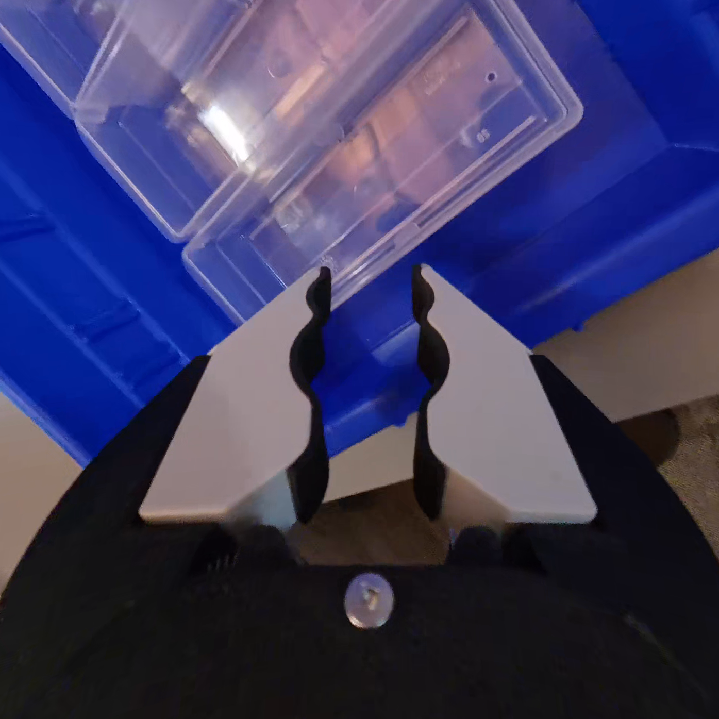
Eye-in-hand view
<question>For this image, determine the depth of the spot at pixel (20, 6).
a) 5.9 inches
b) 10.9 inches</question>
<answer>a</answer>
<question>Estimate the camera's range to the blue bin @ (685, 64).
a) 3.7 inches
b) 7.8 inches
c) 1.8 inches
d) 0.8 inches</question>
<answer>a</answer>
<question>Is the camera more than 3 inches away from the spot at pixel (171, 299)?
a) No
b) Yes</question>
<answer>b</answer>
